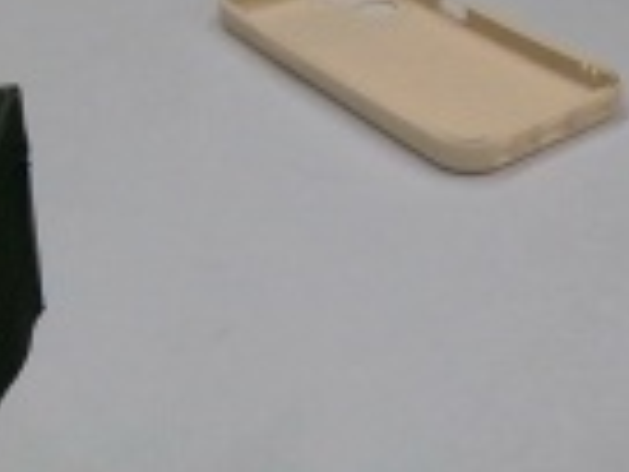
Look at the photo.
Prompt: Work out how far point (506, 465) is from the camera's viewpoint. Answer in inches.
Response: Approximately 9.0 inches.

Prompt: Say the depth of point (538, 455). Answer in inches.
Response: Approximately 9.1 inches.

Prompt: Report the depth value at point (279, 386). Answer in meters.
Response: Approximately 0.254 meters.

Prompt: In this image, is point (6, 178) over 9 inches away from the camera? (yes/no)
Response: No.

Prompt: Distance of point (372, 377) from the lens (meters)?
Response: Approximately 0.254 meters.

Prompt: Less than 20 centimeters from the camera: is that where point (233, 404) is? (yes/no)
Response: No.

